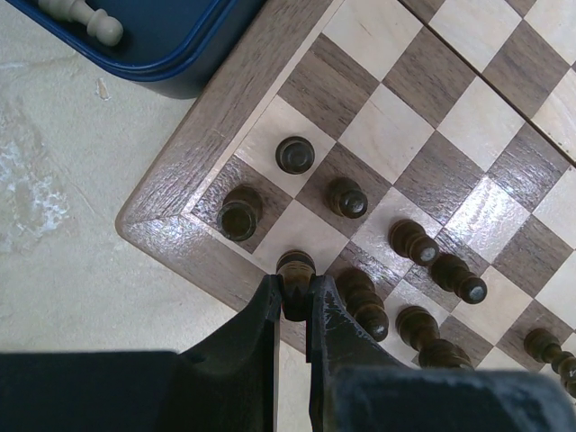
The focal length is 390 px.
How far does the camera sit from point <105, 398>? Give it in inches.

1.3 in.

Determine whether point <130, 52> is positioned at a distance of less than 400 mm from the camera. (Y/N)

Y.

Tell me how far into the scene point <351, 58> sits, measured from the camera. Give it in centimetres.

15.2 cm.

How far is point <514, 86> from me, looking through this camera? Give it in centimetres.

15.6 cm.

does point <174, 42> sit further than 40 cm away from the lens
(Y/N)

N.

